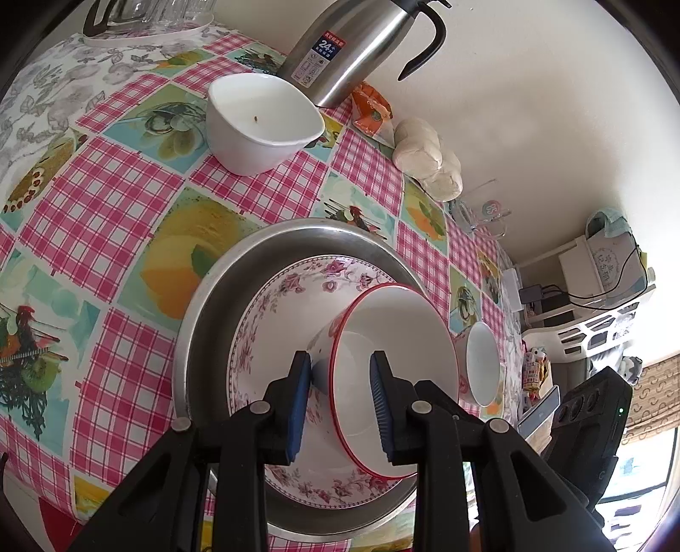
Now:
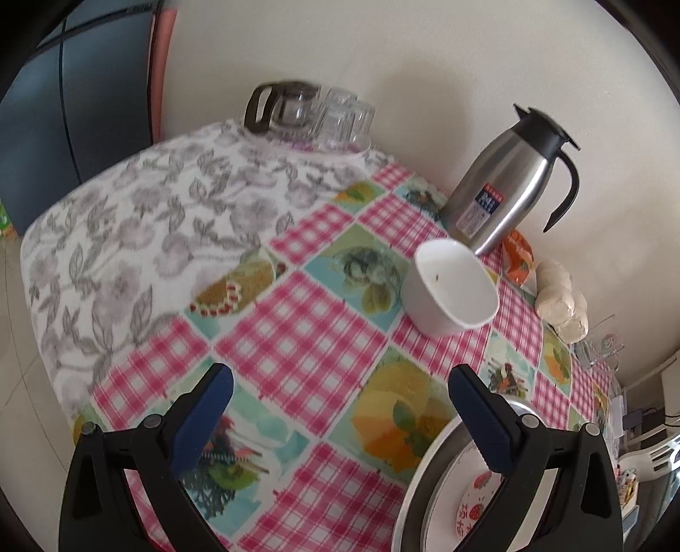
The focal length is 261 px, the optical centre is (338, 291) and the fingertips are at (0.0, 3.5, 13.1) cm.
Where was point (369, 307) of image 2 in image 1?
[167, 153]
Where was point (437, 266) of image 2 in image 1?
[241, 96]
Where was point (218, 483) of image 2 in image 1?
[31, 388]
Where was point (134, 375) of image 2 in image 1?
out of view
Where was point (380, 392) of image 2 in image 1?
[174, 238]
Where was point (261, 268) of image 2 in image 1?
[64, 146]
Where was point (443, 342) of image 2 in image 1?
[260, 180]
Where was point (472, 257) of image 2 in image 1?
[292, 89]
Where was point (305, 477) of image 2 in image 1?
[103, 357]
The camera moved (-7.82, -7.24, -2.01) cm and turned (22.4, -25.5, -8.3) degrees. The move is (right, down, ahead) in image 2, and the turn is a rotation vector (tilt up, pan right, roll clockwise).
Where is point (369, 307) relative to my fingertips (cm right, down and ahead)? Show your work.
Match in image 1: (167, 153)
Lens distortion: too large to triangulate
Depth by eye ≈ 28.1 cm
Right of the camera = (x - centre x) × depth / focal length = (369 - 338) × 28.1 / 261 = 3.3 cm
Down from the camera = (y - centre y) × depth / focal length = (307 - 291) × 28.1 / 261 = 1.7 cm
Offset = (right, down, depth) - fingertips = (3.3, 1.7, 28.1) - (0.0, 3.5, 13.1) = (3.3, -1.8, 15.0) cm
Between the fingers? no
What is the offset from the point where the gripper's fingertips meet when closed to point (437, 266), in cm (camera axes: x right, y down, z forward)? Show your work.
Match in image 1: (241, 96)
Lens distortion: too large to triangulate
Depth by eye ≈ 31.7 cm
Right of the camera ≈ 12.7 cm
Down from the camera ≈ -3.3 cm
Offset = (right, down, depth) - fingertips = (12.7, -3.3, 31.7) - (0.0, 3.5, 13.1) = (12.7, -6.8, 18.6) cm
Between the fingers? no
